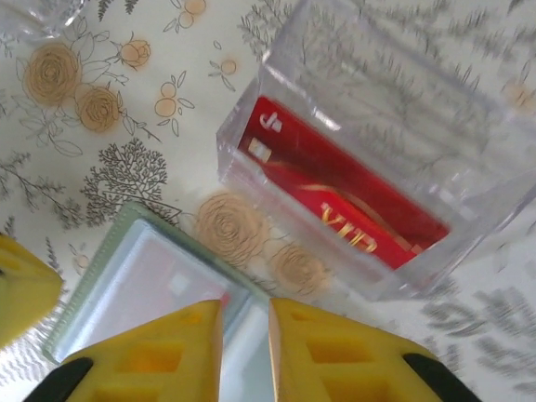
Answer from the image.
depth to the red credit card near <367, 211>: 0.147 meters
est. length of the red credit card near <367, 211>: 0.088 meters
